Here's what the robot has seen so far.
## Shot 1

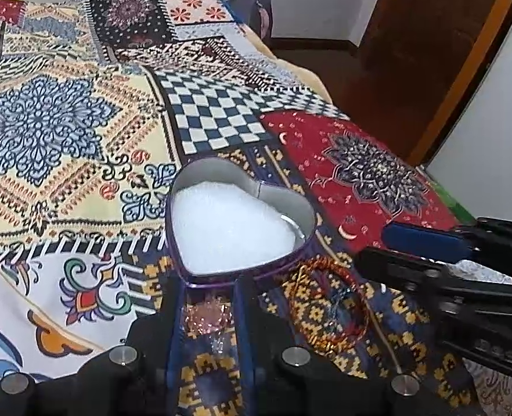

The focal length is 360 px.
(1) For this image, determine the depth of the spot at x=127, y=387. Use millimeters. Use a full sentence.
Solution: The range from the camera to the spot at x=127, y=387 is 69 millimetres.
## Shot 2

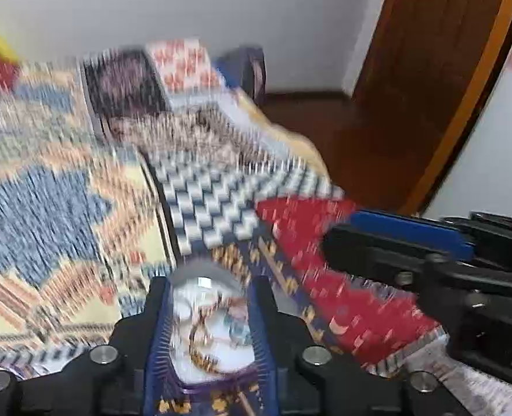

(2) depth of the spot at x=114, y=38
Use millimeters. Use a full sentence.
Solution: By my estimate, the spot at x=114, y=38 is 1188 millimetres from the camera.
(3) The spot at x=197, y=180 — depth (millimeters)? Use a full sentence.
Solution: The z-distance from the camera to the spot at x=197, y=180 is 362 millimetres.
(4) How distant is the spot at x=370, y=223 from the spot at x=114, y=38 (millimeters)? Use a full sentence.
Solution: The 3D distance between the spot at x=114, y=38 and the spot at x=370, y=223 comes to 1362 millimetres.
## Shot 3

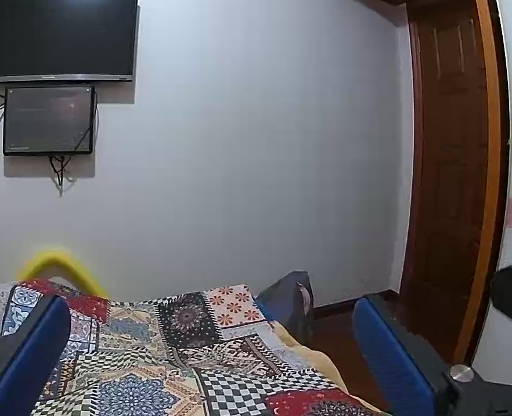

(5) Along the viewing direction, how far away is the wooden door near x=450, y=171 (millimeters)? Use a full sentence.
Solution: The wooden door near x=450, y=171 has a depth from the camera of 1860 millimetres.
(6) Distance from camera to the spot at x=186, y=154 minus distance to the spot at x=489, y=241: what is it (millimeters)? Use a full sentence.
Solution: The range offset of the spot at x=186, y=154 beyond the spot at x=489, y=241 is 522 millimetres.
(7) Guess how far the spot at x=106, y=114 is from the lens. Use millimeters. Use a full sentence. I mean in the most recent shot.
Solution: The distance from the camera to the spot at x=106, y=114 is 1388 millimetres.
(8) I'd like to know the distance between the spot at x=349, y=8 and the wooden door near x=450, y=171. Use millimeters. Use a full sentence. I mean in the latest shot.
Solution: The vector from the spot at x=349, y=8 to the wooden door near x=450, y=171 has a length of 1124 millimetres.
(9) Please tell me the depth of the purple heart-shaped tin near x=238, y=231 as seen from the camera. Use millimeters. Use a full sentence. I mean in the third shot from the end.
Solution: The scene depth at the purple heart-shaped tin near x=238, y=231 is 231 millimetres.
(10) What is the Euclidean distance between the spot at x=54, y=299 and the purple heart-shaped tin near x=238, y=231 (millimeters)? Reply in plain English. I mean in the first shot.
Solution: Straight-line distance, the spot at x=54, y=299 to the purple heart-shaped tin near x=238, y=231: 122 millimetres.
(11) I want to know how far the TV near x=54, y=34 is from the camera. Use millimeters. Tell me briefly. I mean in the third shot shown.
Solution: The scene depth at the TV near x=54, y=34 is 1172 millimetres.
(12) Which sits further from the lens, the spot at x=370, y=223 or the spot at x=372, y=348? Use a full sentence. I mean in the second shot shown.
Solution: Seen from the camera, of the spot at x=372, y=348 and the spot at x=370, y=223 the further one is the spot at x=372, y=348.
